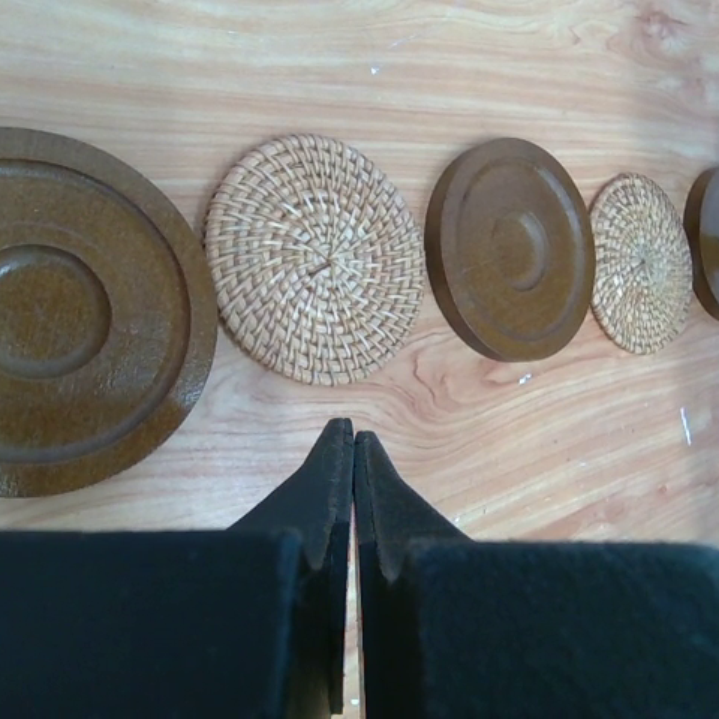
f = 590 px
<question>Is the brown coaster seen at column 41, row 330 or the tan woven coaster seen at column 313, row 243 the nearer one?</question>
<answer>The brown coaster</answer>
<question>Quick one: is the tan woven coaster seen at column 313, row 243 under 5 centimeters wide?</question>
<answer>No</answer>
